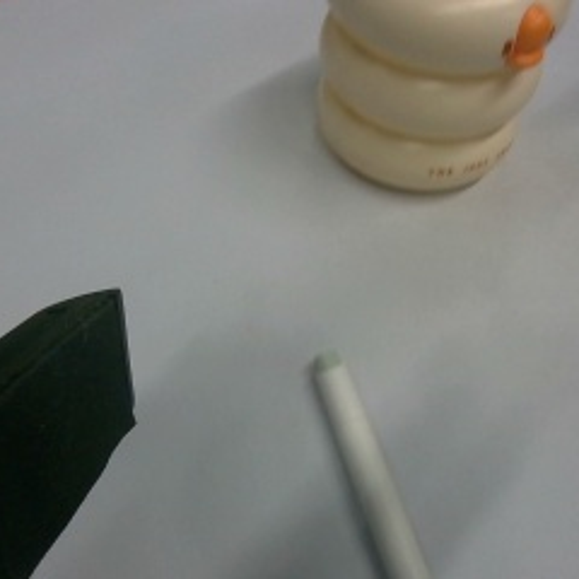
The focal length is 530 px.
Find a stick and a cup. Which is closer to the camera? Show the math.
Stick: at (363, 459), depth ≈ 18.7 cm
Cup: at (430, 97), depth ≈ 21.4 cm
Depths: 18.7 < 21.4
Closer: stick
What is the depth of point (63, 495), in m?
0.070
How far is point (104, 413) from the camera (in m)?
0.078
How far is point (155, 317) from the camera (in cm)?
21.8
